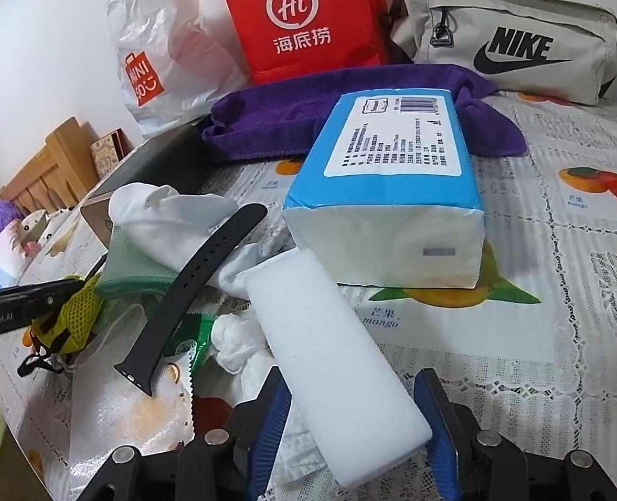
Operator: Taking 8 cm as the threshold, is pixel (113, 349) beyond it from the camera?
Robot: yes
